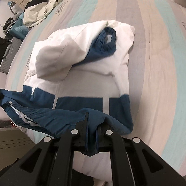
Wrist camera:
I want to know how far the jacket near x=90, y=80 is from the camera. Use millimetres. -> The jacket near x=90, y=80 sits about 281 millimetres away.
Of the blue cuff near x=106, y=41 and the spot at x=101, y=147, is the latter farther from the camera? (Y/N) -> N.
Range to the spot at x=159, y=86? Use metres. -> Somewhere near 0.225 metres.
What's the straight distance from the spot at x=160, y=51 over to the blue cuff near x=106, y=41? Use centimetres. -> The distance is about 20.8 centimetres.
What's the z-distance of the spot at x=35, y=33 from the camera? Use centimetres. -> It's roughly 54.7 centimetres from the lens.
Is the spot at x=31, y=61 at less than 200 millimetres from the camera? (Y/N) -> N.
